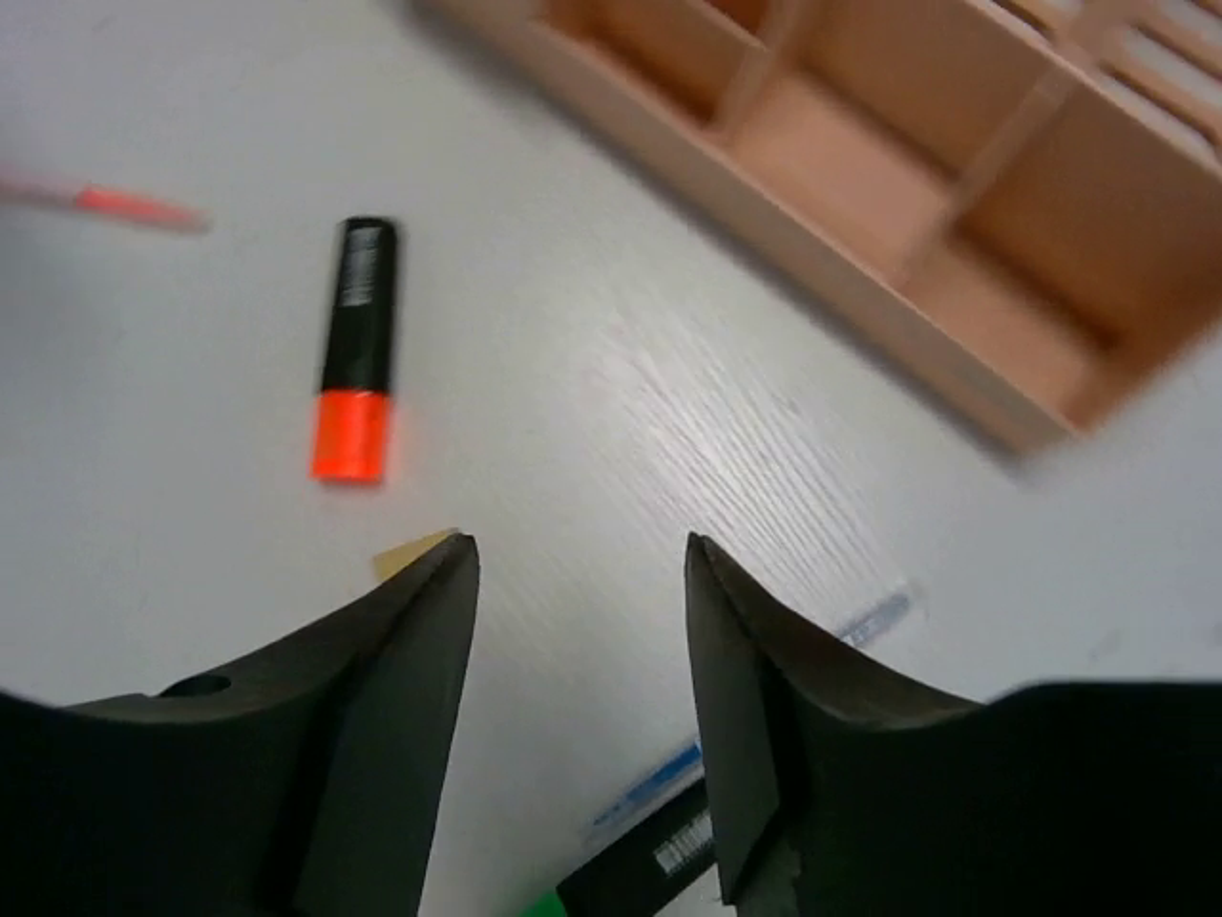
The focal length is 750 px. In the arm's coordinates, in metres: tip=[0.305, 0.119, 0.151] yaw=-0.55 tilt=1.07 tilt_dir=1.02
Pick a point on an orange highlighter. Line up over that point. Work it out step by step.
Orange highlighter: at (354, 392)
Going straight down, the gripper lands at: (593, 578)
Offset right in the picture ≈ -0.091 m
Offset up in the picture ≈ 0.068 m
Picture right, in the arm's axes = (cos(yaw), sin(yaw)) = (cos(-0.55), sin(-0.55)) = (0.853, -0.523)
Picture up, in the arm's axes = (-sin(yaw), cos(yaw)) = (0.523, 0.853)
Move = offset right · picture right + offset up · picture up = -0.091 · (0.853, -0.523) + 0.068 · (0.523, 0.853) = (-0.042, 0.106) m
Goal = tip + move = (0.305, 0.119) + (-0.042, 0.106) = (0.263, 0.225) m
Distance to move = √((-0.042)² + 0.106²) = 0.114 m
Lined up before the move (within 0.02 m)? 0.114 ≥ 0.02, so no
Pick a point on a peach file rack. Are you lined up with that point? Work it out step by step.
Peach file rack: at (982, 176)
Going straight down, the gripper lands at: (593, 578)
Offset right in the picture ≈ 0.137 m
Offset up in the picture ≈ 0.139 m
Picture right, in the arm's axes = (cos(yaw), sin(yaw)) = (cos(-0.55), sin(-0.55)) = (0.853, -0.523)
Picture up, in the arm's axes = (-sin(yaw), cos(yaw)) = (0.523, 0.853)
Move = offset right · picture right + offset up · picture up = 0.137 · (0.853, -0.523) + 0.139 · (0.523, 0.853) = (0.190, 0.047) m
Goal = tip + move = (0.305, 0.119) + (0.190, 0.047) = (0.495, 0.166) m
Distance to move = √(0.190² + 0.047²) = 0.196 m
Lined up (within 0.02 m)? 0.196 ≥ 0.02, so no
